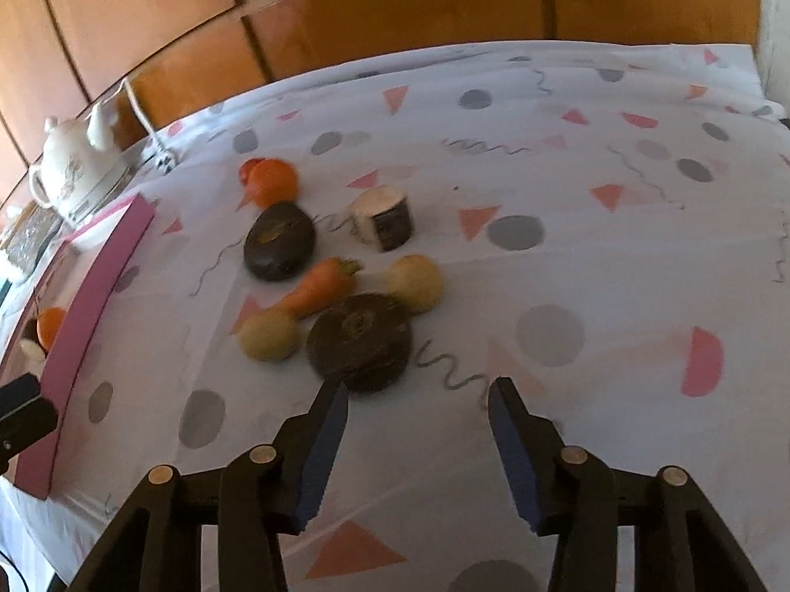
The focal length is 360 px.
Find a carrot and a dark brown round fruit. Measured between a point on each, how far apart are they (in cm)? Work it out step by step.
Carrot: at (329, 280), depth: about 16.5 cm
Dark brown round fruit: at (361, 341), depth: about 13.2 cm
Difference in the image plane: about 3.1 cm
Depth difference = 16.5 - 13.2 = 3.3 cm
Distance = sqrt(difference in the image plane^2 + depth difference^2) = sqrt(3.1^2 + 3.3^2) = 4.5 cm
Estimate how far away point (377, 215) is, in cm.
18.0
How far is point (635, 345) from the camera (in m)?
0.129
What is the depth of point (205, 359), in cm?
16.5
